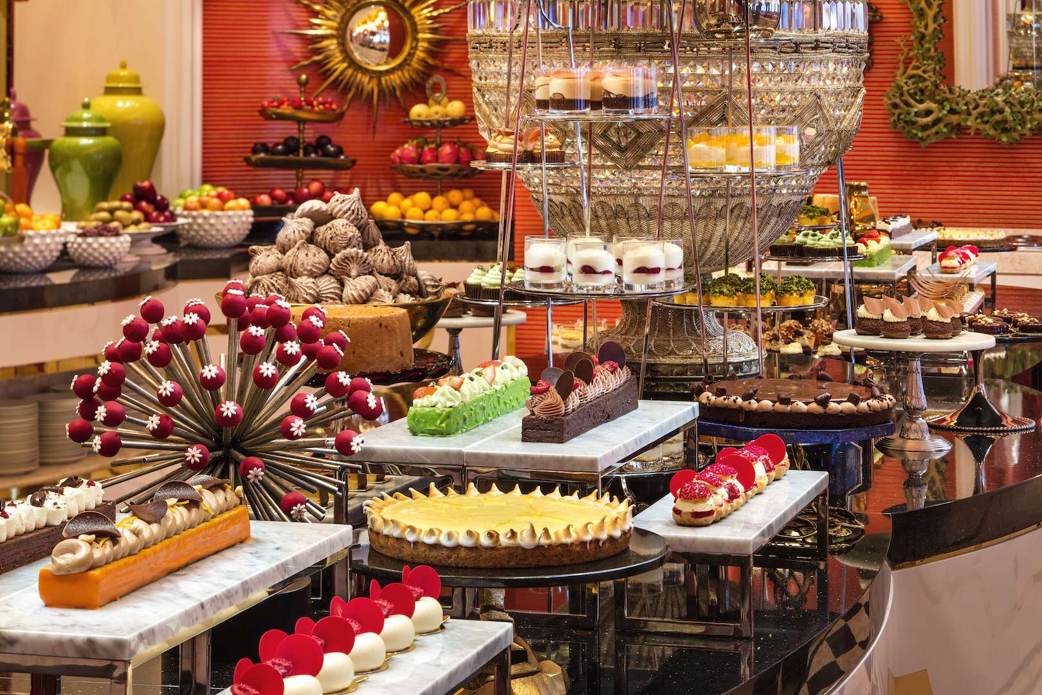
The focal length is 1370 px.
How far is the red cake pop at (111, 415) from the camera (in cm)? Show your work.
Edges: (96, 414), (126, 414)
Real span ≈ 5.4 cm
Apparent span = 126 - 96 = 30 px
Distance from the camera = focal length · real span / apparent span = 1370 · 5.4 / 30 = 246.6 cm
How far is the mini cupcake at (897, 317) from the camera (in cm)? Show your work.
Edges: (893, 297), (893, 338)
Real span ≈ 13.1 cm
Apparent span = 338 - 297 = 41 px
Distance from the camera = focal length · real span / apparent span = 1370 · 13.1 / 41 = 437.7 cm
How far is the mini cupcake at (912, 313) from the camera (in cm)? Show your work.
Edges: (910, 297), (918, 335)
Real span ≈ 12.6 cm
Apparent span = √((918 - 910)² + (335 - 297)²) = 39 px
Distance from the camera = focal length · real span / apparent span = 1370 · 12.6 / 39 = 442.6 cm
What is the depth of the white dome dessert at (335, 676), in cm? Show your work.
Edges: (335, 651), (335, 693)
Real span ≈ 5.3 cm
Apparent span = 693 - 651 = 42 px
Distance from the camera = focal length · real span / apparent span = 1370 · 5.3 / 42 = 172.9 cm
